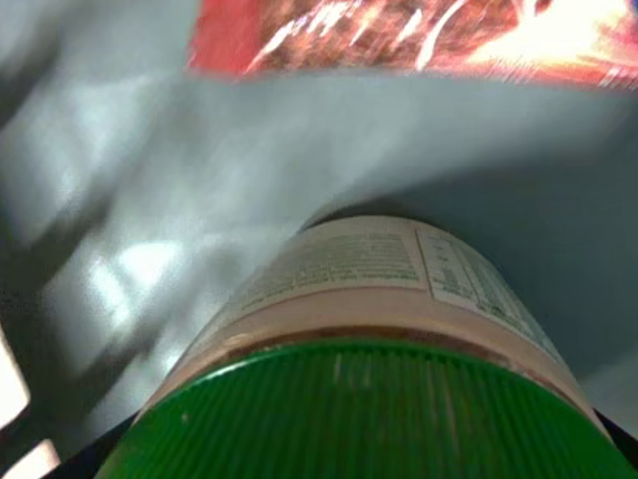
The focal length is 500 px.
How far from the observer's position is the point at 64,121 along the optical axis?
4.63 inches

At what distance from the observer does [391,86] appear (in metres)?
0.10

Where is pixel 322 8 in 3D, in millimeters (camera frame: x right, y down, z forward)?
(1, -42, 92)

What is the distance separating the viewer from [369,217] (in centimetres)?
10.8

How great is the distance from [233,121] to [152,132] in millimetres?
19

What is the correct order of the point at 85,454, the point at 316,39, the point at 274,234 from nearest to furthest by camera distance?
the point at 85,454
the point at 316,39
the point at 274,234

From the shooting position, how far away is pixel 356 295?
0.227 ft

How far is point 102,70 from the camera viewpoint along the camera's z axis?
0.11 m

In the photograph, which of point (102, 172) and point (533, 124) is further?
point (102, 172)

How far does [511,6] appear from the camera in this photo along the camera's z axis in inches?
3.21

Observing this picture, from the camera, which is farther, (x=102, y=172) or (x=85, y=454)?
(x=102, y=172)

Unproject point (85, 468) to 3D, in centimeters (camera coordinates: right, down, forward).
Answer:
(-3.1, 3.1, 6.8)

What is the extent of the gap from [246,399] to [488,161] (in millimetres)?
71

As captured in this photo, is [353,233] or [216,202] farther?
[216,202]

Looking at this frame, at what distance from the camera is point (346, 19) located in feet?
0.30

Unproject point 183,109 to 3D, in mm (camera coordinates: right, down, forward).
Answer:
(-29, -28, 112)

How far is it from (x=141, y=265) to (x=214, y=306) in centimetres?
2.0

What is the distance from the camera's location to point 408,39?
0.09 meters

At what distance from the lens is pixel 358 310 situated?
0.07 metres

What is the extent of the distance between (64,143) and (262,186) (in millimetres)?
47

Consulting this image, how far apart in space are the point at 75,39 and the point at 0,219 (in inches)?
1.73

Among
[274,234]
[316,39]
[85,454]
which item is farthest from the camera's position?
[274,234]
